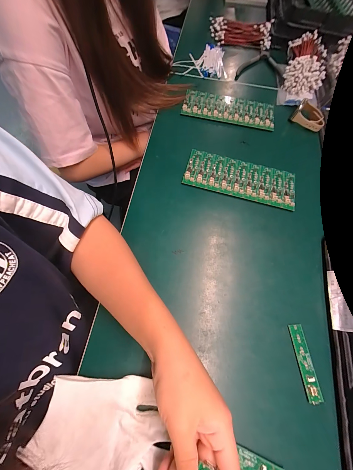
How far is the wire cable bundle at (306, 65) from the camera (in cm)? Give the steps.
Edges: (312, 32), (301, 100)
Actual size ~ 16.3 cm
Size in pixels = sqrt((312 - 301)**2 + (100 - 32)**2) = 69 px
Focal length ~ 200 px
Depth = focal length * actual size / size in pixels = 200 * 16.3 / 69 = 47.2 cm
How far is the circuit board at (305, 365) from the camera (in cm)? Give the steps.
Edges: (294, 324), (317, 405)
Actual size ~ 10.4 cm
Size in pixels = sqrt((317 - 294)**2 + (405 - 324)**2) = 84 px
Depth = focal length * actual size / size in pixels = 200 * 10.4 / 84 = 24.8 cm
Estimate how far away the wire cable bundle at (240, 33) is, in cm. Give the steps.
Edges: (209, 30), (271, 36)
Actual size ~ 16.8 cm
Size in pixels = sqrt((271 - 209)**2 + (36 - 30)**2) = 62 px
Depth = focal length * actual size / size in pixels = 200 * 16.8 / 62 = 54.2 cm
